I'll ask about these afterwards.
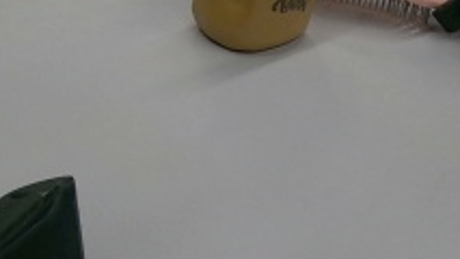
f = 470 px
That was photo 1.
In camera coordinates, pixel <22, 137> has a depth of 9 inches.
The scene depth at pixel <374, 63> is 13 inches.
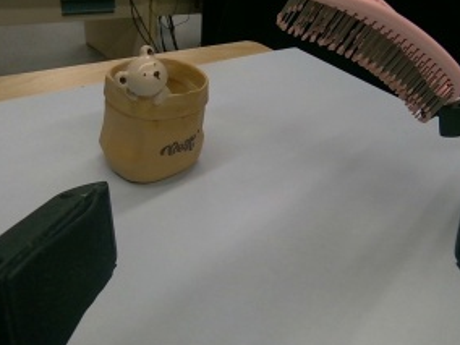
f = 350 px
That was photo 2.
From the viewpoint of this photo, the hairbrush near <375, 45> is 7 inches away.
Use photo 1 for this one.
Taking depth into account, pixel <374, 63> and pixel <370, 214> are 6 inches apart.
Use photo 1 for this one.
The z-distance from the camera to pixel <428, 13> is 15 inches.
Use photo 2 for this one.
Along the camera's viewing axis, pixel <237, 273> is 9 inches out.
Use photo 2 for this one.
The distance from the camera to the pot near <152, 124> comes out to 10 inches.
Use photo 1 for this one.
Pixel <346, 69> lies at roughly 12 inches from the camera.
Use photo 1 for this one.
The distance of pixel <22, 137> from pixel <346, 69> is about 8 inches.
